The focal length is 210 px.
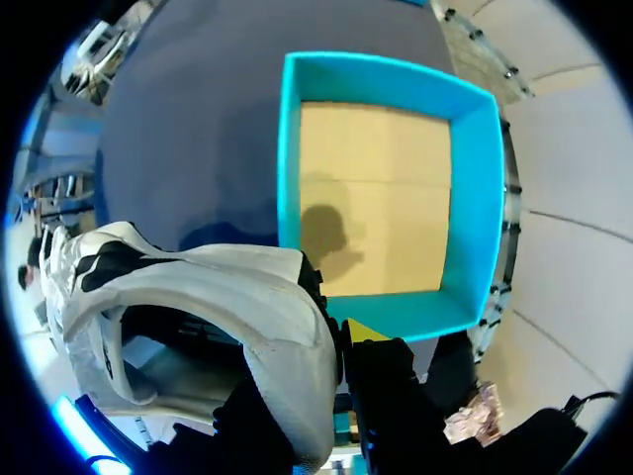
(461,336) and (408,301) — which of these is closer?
(408,301)

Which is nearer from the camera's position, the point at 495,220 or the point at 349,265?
the point at 495,220

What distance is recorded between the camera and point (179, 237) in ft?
1.114

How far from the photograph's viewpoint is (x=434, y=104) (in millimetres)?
261

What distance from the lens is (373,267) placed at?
37.2cm

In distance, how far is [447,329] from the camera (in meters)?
0.262

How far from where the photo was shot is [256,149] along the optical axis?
31.5cm

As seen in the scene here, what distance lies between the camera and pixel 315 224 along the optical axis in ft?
1.141

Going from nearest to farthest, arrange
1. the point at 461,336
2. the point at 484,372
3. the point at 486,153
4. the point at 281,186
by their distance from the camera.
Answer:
the point at 281,186 < the point at 486,153 < the point at 461,336 < the point at 484,372

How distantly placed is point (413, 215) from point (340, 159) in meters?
0.162

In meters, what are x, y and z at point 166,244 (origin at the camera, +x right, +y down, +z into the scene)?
(-0.347, 0.003, 0.340)

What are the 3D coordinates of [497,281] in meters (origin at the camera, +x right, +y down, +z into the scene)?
(1.406, 0.323, 1.328)

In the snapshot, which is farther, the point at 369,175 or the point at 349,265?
the point at 349,265

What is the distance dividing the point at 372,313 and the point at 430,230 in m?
0.188

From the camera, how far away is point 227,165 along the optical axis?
0.317m

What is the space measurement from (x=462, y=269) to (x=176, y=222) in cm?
55.1

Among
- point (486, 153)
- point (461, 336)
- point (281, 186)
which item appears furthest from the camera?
point (461, 336)

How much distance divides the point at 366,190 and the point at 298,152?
0.128 metres

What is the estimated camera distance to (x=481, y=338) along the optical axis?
146.7 centimetres

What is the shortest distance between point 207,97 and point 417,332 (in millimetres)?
556

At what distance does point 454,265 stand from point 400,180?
0.620 ft

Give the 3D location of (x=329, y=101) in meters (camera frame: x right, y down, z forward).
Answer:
(-0.001, -0.244, 0.299)

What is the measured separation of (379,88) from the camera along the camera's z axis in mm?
241
